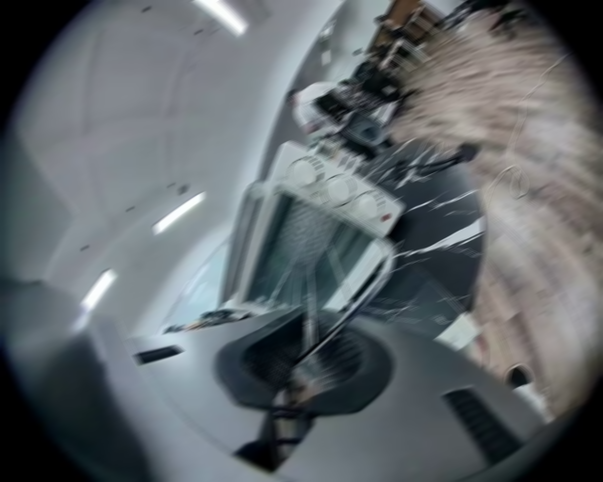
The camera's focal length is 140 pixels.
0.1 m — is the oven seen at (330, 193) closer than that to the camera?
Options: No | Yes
No
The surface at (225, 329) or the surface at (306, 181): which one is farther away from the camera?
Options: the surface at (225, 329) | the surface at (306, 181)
the surface at (306, 181)
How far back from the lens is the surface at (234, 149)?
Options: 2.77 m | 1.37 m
2.77 m
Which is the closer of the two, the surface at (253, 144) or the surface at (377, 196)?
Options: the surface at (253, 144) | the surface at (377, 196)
the surface at (377, 196)
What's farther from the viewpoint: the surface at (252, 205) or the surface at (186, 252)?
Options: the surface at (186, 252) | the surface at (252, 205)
the surface at (186, 252)
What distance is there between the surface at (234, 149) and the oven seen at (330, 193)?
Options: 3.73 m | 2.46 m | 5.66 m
3.73 m
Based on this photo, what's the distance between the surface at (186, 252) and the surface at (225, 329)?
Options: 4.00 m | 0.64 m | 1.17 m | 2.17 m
4.00 m
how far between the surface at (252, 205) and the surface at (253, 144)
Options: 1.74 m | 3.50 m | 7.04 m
3.50 m
